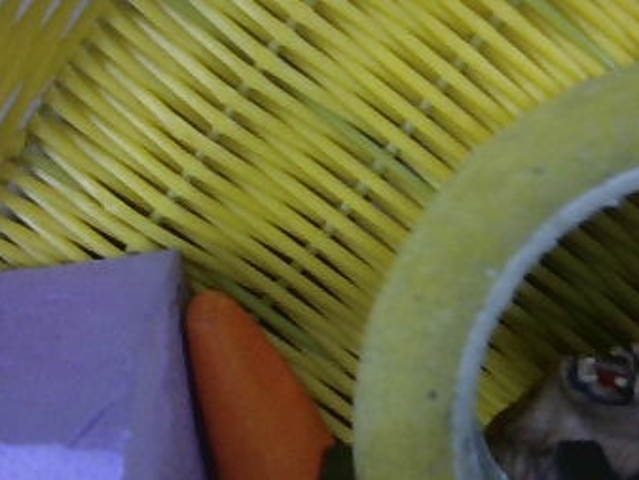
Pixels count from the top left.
est. distance the surface at [569, 188] to the surface at [38, 190]: 12 cm
depth reading for the surface at [298, 359]: 20 cm
foreground pick, the surface at [38, 190] vs the surface at [569, 188]: the surface at [569, 188]
the surface at [112, 219] observed depth: 20 cm
viewer distance to the surface at [611, 169]: 12 cm
the surface at [397, 194] camera depth: 19 cm
the surface at [73, 171] camera range: 19 cm
